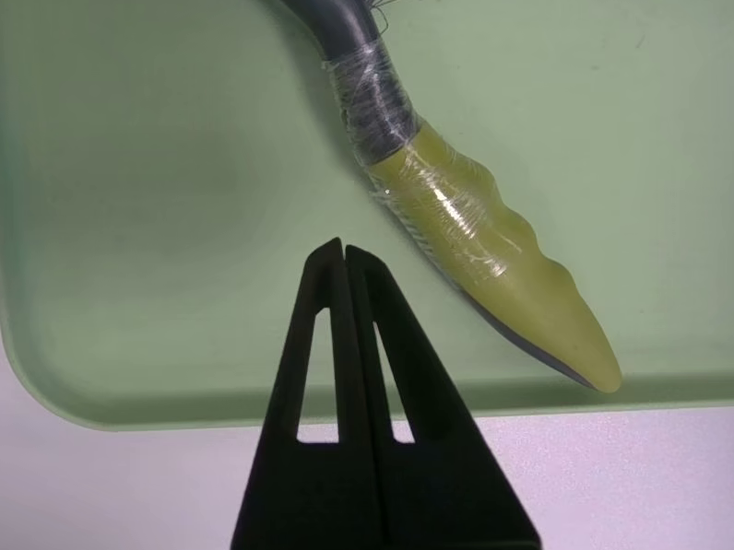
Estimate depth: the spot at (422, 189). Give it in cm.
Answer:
Around 16.8 cm.
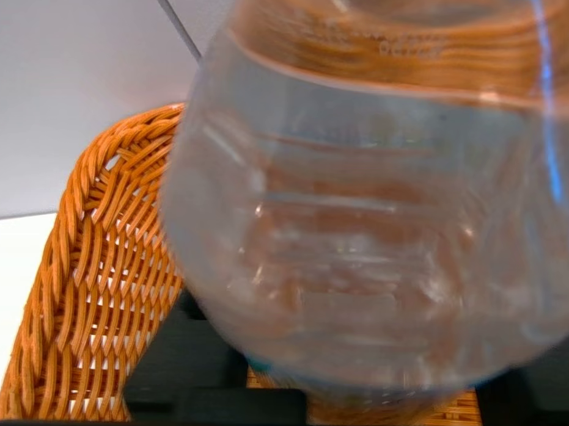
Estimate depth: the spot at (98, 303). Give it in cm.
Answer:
Around 18.6 cm.
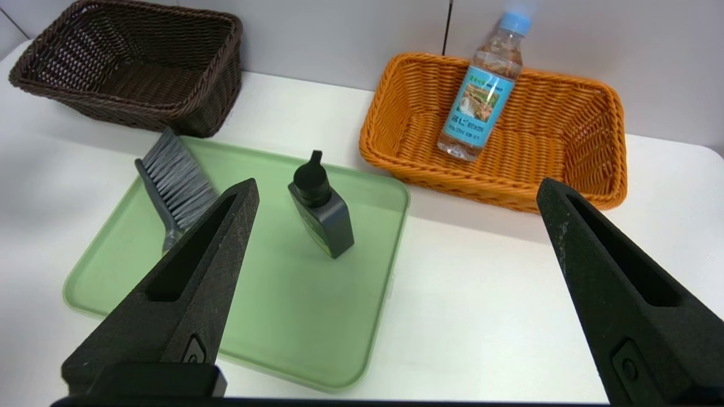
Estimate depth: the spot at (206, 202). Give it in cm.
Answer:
Around 46.7 cm.
